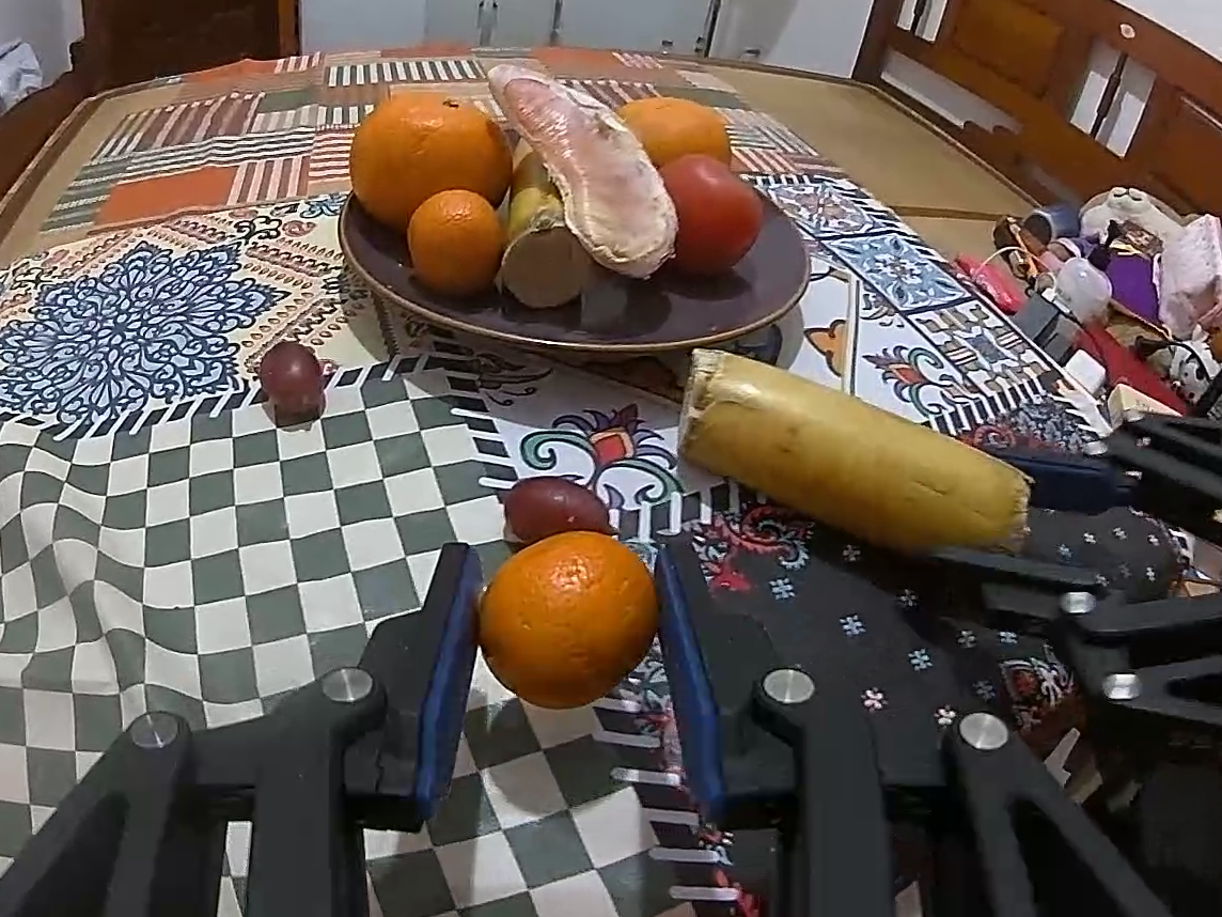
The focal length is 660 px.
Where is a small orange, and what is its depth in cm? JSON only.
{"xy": [567, 610], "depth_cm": 10.2}
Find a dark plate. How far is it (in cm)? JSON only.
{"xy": [668, 311], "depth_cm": 24.3}
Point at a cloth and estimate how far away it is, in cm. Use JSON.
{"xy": [38, 514], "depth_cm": 13.8}
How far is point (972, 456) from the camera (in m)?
0.160
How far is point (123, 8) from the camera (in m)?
1.787
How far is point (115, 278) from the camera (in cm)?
24.8
